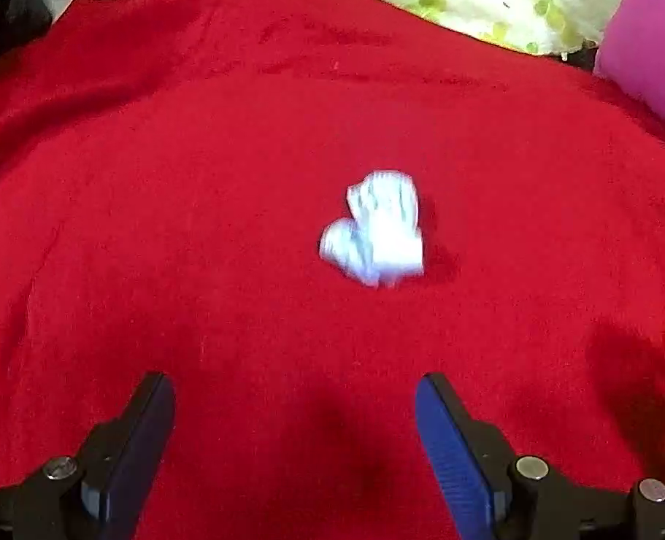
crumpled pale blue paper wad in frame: yes
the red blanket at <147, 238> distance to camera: 25 cm
